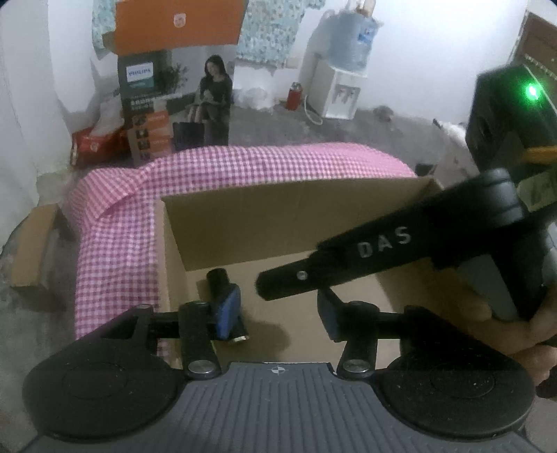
Question: Quick one: depth of the open cardboard box located at (296, 216)?
(A) 0.25 m (B) 0.05 m (C) 0.08 m (D) 0.15 m
Answer: (A) 0.25 m

Question: Which object, the printed appliance carton located at (173, 104) or the surface at (315, 352), has more distance to the camera?
(A) the surface at (315, 352) (B) the printed appliance carton located at (173, 104)
Answer: (B) the printed appliance carton located at (173, 104)

Question: Give me the range from the camera to the red pack located at (94, 143).
(A) 1.60 m (B) 0.87 m (C) 5.40 m (D) 2.94 m
Answer: (B) 0.87 m

Question: Depth reading at the surface at (108, 216)?
(A) 0.43 m (B) 0.66 m (C) 0.18 m (D) 0.28 m
Answer: (D) 0.28 m

Question: Please report the distance between the lens and the surface at (410, 34).
(A) 0.67 m (B) 1.32 m (C) 2.58 m
Answer: (B) 1.32 m

